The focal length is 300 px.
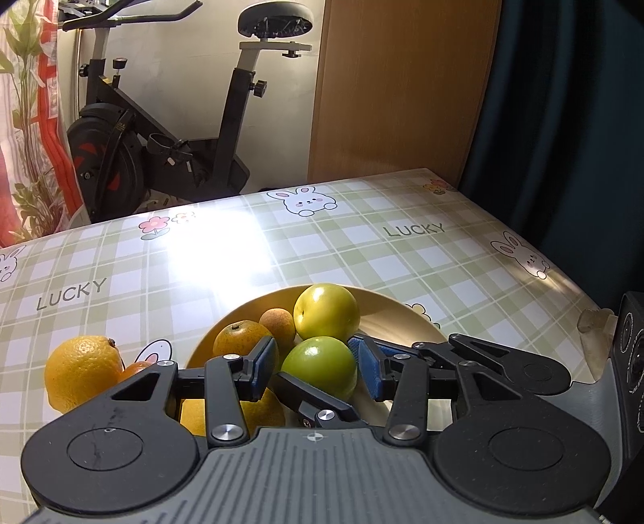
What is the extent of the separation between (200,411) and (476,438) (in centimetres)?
11.6

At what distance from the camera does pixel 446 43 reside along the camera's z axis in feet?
1.188

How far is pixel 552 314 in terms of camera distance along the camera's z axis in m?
0.258

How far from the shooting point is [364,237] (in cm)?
32.8

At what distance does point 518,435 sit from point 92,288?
32.2 cm

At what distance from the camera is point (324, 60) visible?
1.353 feet

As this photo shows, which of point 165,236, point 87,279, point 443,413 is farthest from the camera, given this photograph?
point 165,236

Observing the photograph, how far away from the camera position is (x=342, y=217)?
1.167 feet

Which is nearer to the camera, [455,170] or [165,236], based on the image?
[165,236]

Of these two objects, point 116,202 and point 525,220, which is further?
point 116,202

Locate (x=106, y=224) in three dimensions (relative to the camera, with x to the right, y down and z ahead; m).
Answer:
(-0.268, -0.061, 0.316)

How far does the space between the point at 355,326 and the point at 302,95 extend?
114.1cm

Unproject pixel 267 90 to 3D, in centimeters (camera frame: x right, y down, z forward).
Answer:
(-18.9, -70.9, 101.5)

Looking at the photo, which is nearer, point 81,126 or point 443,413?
point 443,413

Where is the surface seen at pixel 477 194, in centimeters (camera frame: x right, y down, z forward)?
(31.3, -15.2, 51.1)

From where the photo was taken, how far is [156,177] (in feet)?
2.974

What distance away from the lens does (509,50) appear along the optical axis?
0.327m

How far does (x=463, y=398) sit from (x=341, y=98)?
508 millimetres

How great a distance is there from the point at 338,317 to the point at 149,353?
143 mm

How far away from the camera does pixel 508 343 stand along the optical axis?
9.02 inches

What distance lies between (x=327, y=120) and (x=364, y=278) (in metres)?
0.345

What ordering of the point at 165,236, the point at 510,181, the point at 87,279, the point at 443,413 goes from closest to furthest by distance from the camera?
the point at 443,413 → the point at 87,279 → the point at 165,236 → the point at 510,181

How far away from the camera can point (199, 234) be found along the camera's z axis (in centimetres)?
31.1
